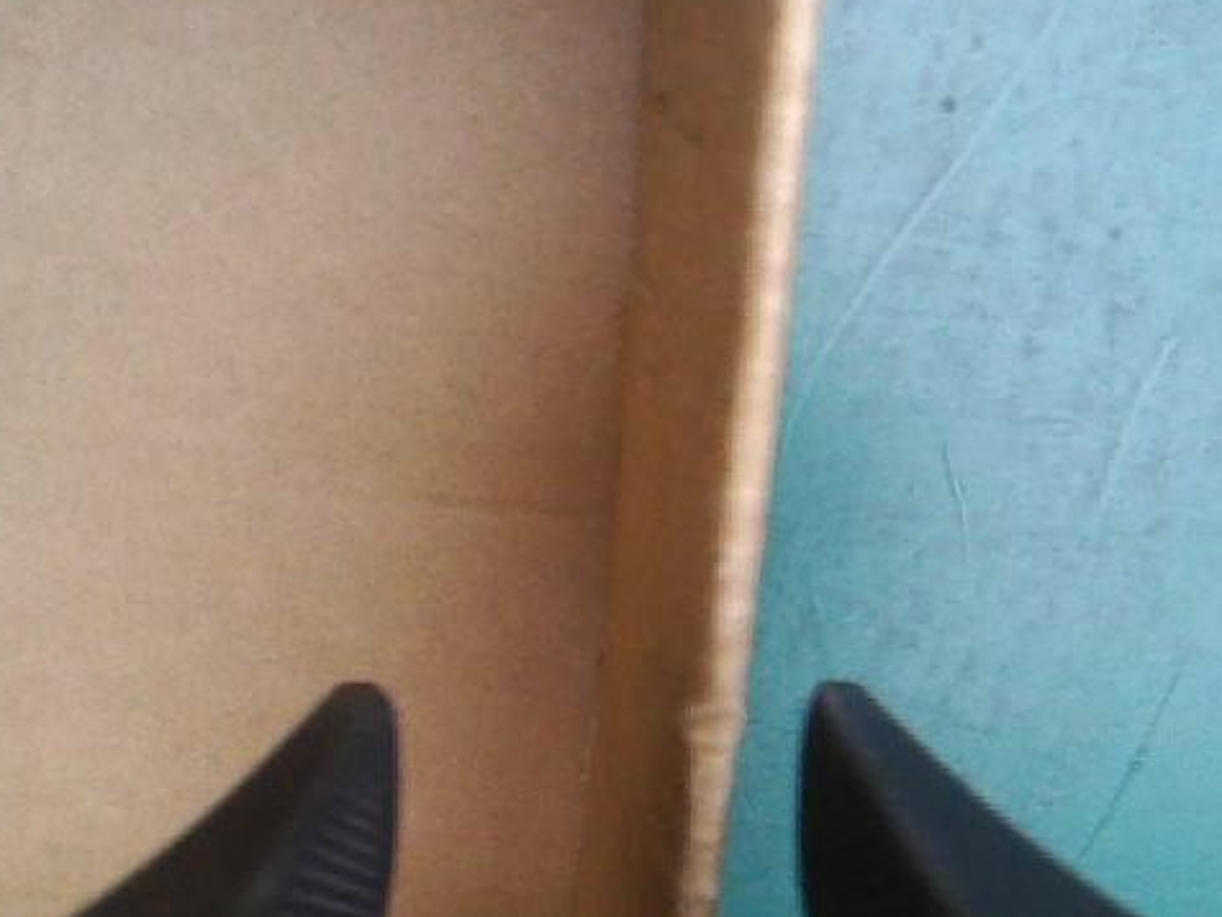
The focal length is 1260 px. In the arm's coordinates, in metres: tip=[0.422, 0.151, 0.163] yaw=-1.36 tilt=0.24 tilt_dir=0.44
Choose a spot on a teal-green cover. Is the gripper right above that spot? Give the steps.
Teal-green cover: at (1084, 520)
Spot straight below the gripper: (612, 592)
Error right in the image ~ 0.072 m
Error up in the image ~ 0.012 m
Image right, in the arm's axes = (cos(yaw), sin(yaw)) = (cos(-1.36), sin(-1.36)) = (0.209, -0.978)
Image up, in the arm's axes = (-sin(yaw), cos(yaw)) = (0.978, 0.209)
Move = error right * image right + error up * image up = 0.072 * (0.209, -0.978) + 0.012 * (0.978, 0.209) = (0.027, -0.068) m
New position = tip + move = (0.422, 0.151) + (0.027, -0.068) = (0.449, 0.083) m
Distance to move = sqrt(0.027**2 + (-0.068)**2) = 0.073 m
Lined up (within 0.02 m)? 0.073 >= 0.02, so no
